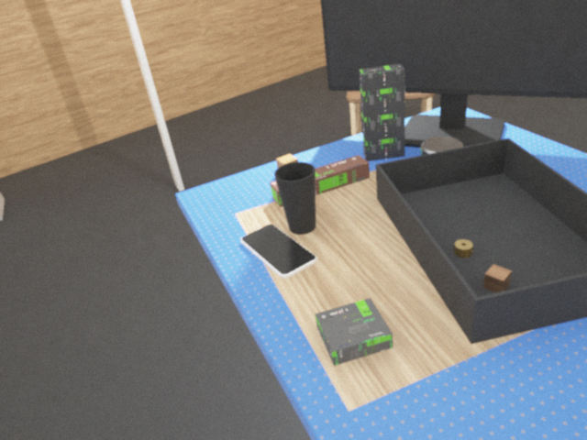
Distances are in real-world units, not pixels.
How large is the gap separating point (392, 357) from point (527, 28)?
0.717 meters

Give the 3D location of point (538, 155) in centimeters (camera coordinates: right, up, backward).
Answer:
(50.3, 13.3, -99.6)

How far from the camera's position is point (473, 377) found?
0.577 metres

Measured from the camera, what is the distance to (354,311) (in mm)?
655

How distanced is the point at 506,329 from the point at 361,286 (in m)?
0.209

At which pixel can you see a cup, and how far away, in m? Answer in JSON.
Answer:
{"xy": [297, 195], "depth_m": 0.814}

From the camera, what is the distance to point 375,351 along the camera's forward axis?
623mm

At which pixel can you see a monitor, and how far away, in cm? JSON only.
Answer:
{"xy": [459, 54], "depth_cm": 102.2}

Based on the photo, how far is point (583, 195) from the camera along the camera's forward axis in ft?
2.405

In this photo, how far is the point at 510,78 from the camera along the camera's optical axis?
39.58 inches

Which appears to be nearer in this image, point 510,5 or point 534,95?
point 510,5

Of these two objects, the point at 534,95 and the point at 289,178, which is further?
the point at 534,95

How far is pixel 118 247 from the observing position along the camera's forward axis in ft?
7.945

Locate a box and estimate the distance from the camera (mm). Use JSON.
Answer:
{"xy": [383, 112], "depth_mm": 1008}

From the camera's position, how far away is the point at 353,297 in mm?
717

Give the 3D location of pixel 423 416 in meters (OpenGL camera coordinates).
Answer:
(0.145, -0.220, -0.543)

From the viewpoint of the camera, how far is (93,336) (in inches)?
75.14

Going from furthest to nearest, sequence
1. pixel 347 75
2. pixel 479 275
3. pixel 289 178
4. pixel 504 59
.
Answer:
pixel 347 75, pixel 504 59, pixel 289 178, pixel 479 275

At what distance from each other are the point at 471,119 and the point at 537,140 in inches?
6.42
